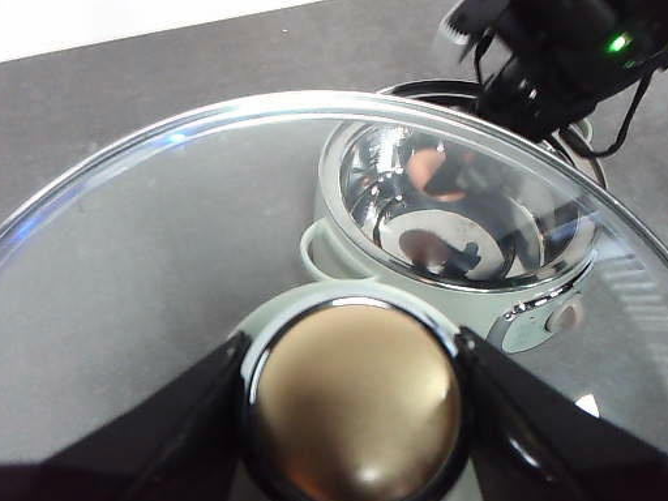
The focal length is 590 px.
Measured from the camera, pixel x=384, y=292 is 11.6 cm away.
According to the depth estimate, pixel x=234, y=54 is 78.1 cm from the camera.
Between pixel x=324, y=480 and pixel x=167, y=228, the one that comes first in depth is pixel x=324, y=480.
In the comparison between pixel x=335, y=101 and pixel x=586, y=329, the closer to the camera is pixel x=335, y=101.
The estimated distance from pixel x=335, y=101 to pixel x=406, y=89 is 39.2 cm.
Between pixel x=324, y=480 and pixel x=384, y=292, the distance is 3.6 cm.
